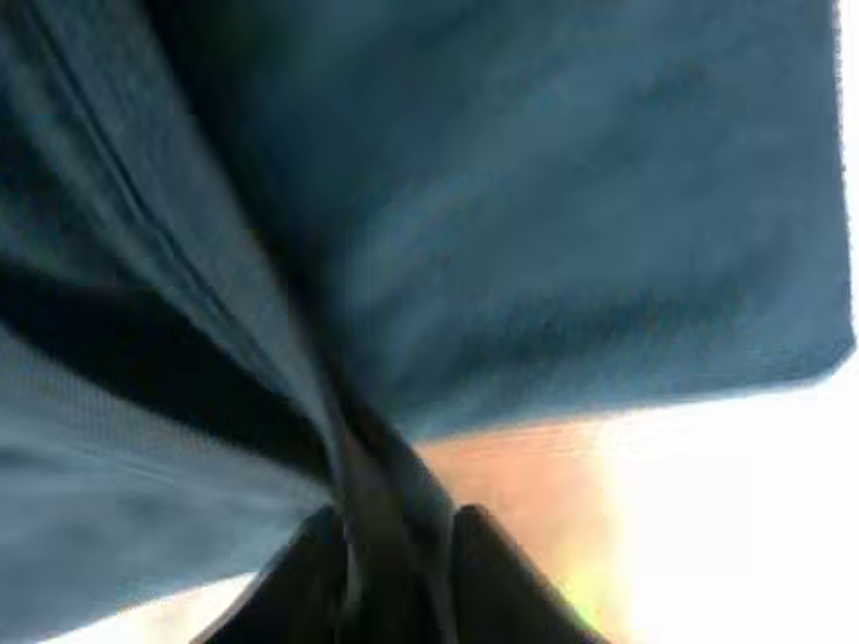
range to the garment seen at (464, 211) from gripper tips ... 6.5 centimeters
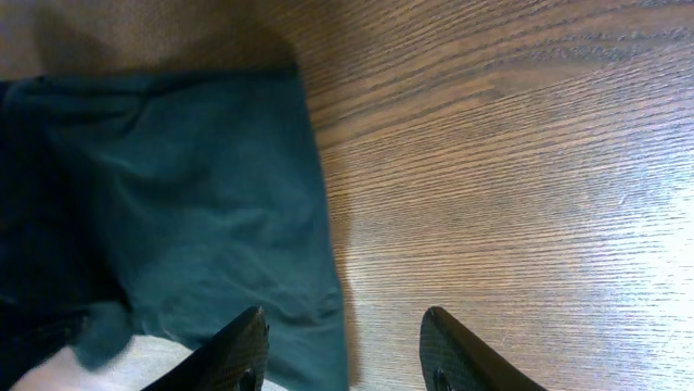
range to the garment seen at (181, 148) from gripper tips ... 17.6 centimeters
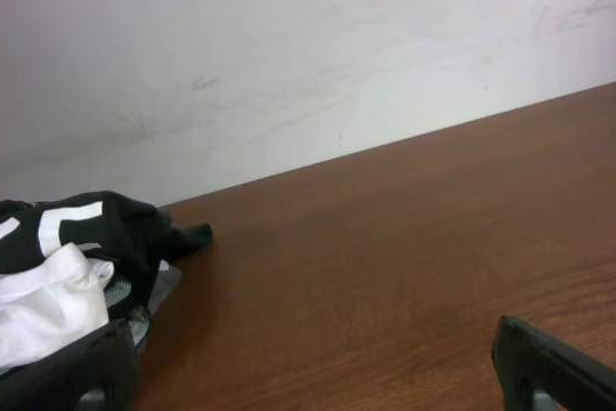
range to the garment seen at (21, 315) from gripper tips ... 24.6 centimeters
